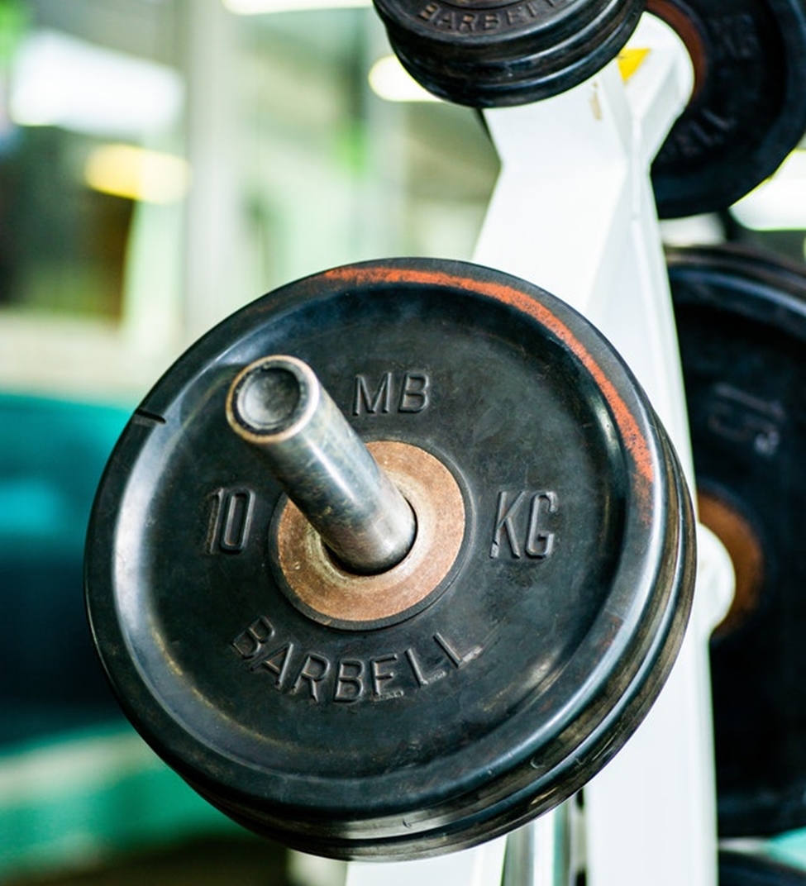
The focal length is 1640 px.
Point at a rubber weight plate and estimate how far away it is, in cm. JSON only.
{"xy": [441, 659], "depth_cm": 74.5}
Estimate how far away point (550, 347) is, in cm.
77.9
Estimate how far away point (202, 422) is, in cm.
82.8
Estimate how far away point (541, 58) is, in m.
0.842
